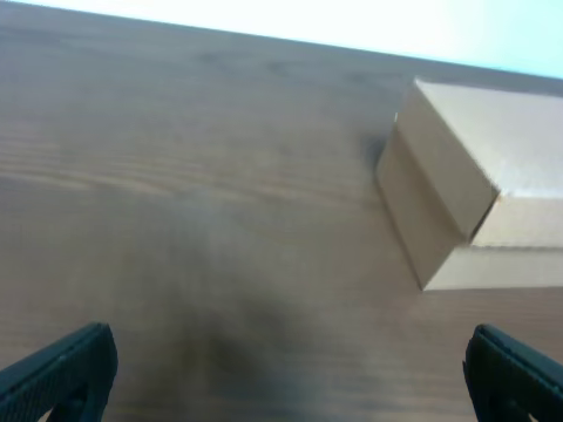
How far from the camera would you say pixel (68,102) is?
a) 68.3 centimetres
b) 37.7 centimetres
b
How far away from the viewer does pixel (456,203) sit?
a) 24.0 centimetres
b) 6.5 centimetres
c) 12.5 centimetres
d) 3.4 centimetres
a
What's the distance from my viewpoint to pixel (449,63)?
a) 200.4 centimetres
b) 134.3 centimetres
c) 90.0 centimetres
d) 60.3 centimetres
d
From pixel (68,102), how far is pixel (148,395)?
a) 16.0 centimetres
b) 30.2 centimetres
b
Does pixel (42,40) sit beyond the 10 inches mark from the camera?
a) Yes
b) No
a
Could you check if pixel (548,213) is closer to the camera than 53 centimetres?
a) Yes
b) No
a
